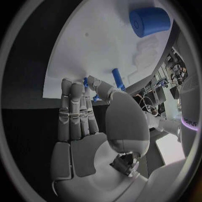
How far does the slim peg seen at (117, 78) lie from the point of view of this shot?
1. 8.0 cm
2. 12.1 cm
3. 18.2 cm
2.
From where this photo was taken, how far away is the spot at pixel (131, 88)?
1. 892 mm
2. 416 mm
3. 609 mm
2.
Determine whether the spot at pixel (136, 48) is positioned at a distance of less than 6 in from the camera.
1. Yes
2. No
1.
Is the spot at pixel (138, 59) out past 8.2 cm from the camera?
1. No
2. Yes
2.
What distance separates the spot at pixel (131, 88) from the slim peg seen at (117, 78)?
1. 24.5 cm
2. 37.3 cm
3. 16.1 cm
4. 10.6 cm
2.
